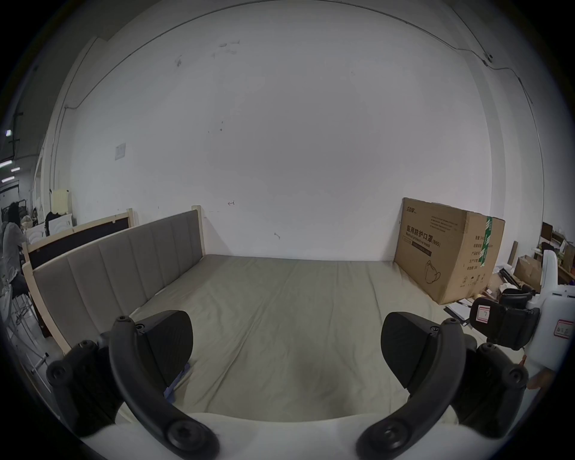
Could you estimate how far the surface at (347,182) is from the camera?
about 42.3 in
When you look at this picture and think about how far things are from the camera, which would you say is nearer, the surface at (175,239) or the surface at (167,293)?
the surface at (167,293)
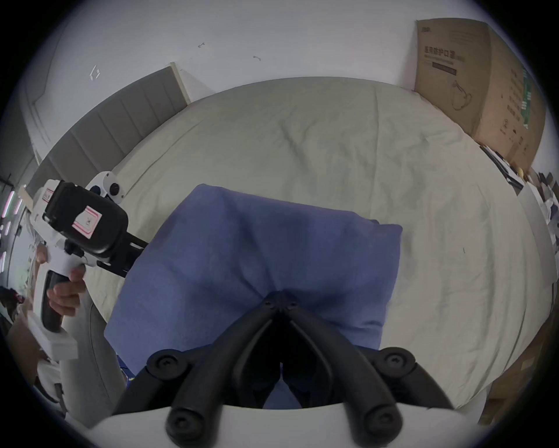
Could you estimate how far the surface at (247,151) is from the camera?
about 9.9 in
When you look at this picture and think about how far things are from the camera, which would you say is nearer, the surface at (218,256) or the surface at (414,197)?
the surface at (218,256)
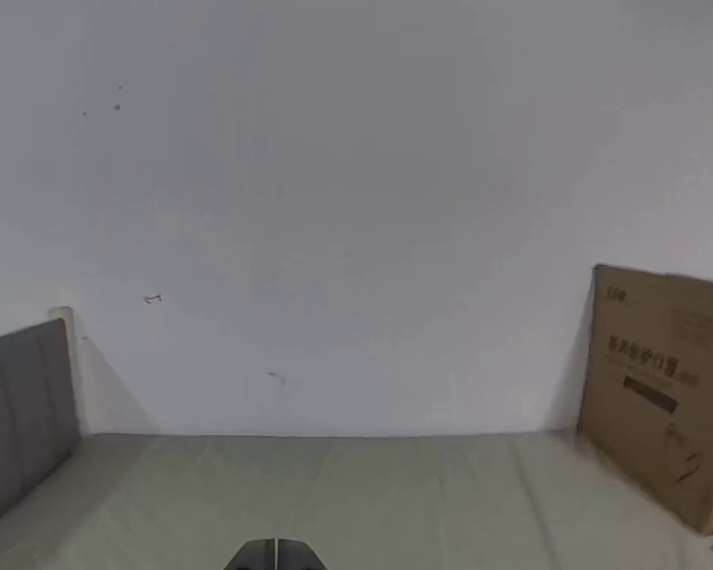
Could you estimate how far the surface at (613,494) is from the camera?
about 32.5 in
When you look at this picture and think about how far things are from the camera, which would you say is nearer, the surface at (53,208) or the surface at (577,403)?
the surface at (53,208)
